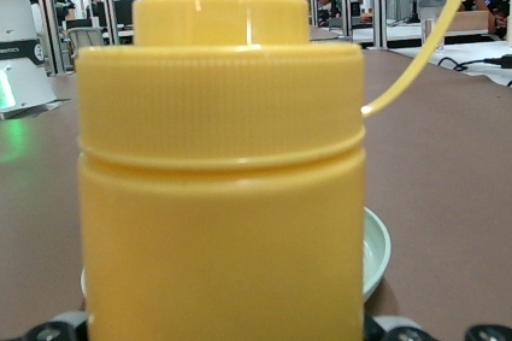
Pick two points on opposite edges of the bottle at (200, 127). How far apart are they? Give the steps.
True size ≈ 5.1 cm
Opposite edges: (81, 129), (361, 125)
Apparent size = √((361 − 81)² + (129 − 125)²) = 280 px
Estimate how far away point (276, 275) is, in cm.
7.8
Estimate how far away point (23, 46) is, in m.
0.965
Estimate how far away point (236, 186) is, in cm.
7.4
